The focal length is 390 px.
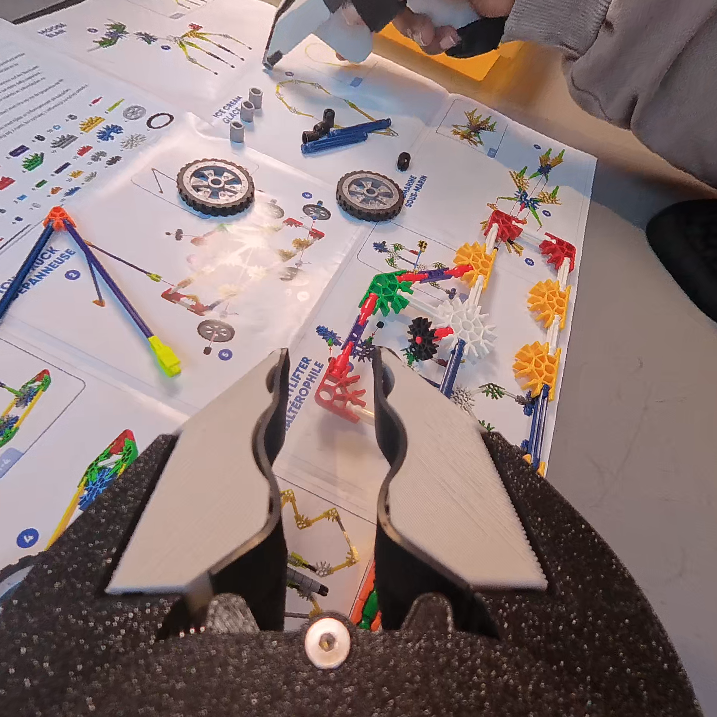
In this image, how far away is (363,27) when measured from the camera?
1.025 feet

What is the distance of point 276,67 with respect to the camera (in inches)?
13.42

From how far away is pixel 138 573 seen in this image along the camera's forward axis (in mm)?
59

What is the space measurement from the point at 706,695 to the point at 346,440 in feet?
0.604

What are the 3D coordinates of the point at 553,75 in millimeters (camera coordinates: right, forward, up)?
(201, 452, 290)

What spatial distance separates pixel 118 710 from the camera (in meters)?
0.040

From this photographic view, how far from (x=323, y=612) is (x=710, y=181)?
41.7cm

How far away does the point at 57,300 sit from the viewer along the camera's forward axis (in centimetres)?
18.6

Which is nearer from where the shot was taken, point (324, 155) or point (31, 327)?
point (31, 327)

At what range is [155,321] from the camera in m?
0.194

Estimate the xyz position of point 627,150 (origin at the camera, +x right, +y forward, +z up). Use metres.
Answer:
(0.248, 0.401, 0.190)

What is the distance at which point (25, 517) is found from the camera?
0.445ft

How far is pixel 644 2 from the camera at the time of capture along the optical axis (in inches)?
10.69

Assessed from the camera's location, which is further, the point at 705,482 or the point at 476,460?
the point at 705,482

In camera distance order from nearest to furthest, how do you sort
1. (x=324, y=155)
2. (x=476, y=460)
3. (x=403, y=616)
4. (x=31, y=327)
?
(x=476, y=460) → (x=403, y=616) → (x=31, y=327) → (x=324, y=155)

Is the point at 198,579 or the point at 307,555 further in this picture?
the point at 307,555

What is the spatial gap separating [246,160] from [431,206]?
0.428 feet

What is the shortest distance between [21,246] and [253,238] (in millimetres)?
117

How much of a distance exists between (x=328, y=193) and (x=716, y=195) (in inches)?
14.43

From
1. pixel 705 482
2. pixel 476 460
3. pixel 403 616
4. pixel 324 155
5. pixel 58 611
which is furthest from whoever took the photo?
pixel 324 155

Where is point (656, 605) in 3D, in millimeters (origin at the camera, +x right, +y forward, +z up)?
(135, 175, -113)

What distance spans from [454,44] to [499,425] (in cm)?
29.9

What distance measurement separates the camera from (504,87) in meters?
0.414
